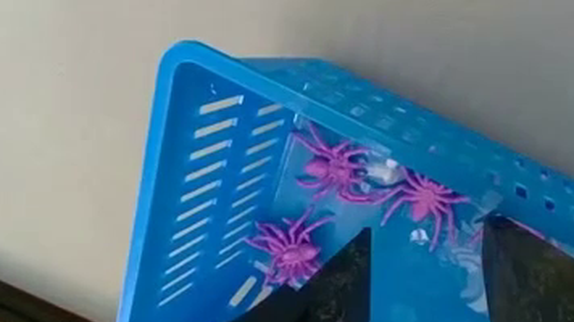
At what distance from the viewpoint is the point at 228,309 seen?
0.672ft

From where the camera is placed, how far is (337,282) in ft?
0.240

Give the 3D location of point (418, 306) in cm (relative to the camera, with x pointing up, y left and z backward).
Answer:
(-5.4, -4.8, -18.8)

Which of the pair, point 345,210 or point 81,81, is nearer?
point 345,210

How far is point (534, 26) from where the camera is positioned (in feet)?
0.443

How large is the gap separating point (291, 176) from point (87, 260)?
4.97 inches

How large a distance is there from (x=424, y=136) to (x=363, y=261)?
2.07 inches

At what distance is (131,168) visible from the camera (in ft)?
0.735

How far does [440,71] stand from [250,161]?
0.066 meters

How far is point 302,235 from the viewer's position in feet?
0.636

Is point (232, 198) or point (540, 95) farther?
point (232, 198)

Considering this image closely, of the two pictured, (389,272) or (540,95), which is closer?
(540,95)

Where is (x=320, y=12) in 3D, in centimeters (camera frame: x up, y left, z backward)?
(4.6, -1.1, -16.1)

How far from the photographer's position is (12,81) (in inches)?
9.20

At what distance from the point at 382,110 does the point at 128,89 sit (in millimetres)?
113

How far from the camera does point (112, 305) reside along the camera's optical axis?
267mm

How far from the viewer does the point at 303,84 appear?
124 millimetres

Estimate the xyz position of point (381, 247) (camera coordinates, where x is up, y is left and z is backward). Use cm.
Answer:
(-3.1, -3.4, -18.4)

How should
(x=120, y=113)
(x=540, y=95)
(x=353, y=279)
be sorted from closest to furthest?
(x=353, y=279) < (x=540, y=95) < (x=120, y=113)

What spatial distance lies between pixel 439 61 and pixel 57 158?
0.561 feet

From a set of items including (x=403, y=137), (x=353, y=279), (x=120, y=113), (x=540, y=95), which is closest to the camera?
(x=353, y=279)

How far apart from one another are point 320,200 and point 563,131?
0.279 feet

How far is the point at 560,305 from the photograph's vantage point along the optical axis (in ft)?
0.212
